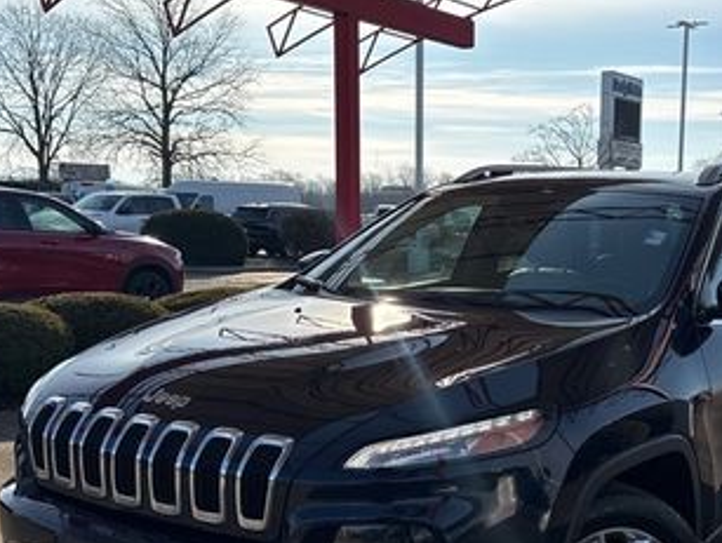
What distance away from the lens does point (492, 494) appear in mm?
2788

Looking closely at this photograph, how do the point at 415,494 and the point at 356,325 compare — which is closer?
the point at 415,494

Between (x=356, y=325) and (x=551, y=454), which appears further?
(x=356, y=325)

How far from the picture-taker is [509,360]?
315 cm

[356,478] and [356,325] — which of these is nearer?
[356,478]

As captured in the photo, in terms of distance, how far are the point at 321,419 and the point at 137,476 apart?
1.75ft

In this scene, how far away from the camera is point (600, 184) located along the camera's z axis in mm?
4521

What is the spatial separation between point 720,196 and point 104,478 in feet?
8.31

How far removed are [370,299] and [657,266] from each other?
110cm

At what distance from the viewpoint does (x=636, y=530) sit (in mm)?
3232

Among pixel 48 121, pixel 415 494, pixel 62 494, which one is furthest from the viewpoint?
pixel 48 121

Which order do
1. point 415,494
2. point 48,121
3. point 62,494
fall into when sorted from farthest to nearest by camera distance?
1. point 48,121
2. point 62,494
3. point 415,494

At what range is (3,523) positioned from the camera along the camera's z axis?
3.47m

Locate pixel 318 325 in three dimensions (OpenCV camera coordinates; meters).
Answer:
(-0.14, 0.19, 3.79)

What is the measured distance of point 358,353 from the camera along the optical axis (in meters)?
3.33

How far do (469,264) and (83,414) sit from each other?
1684mm

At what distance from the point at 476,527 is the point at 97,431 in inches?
44.2

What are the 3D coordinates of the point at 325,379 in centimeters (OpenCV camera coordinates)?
(-10, 30, 312)

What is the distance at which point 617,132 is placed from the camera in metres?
19.9

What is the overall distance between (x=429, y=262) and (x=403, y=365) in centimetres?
138

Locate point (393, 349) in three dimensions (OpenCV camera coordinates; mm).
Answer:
(102, 236, 3353)

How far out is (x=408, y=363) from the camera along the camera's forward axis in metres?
3.20

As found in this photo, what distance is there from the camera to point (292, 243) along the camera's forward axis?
28.9 meters
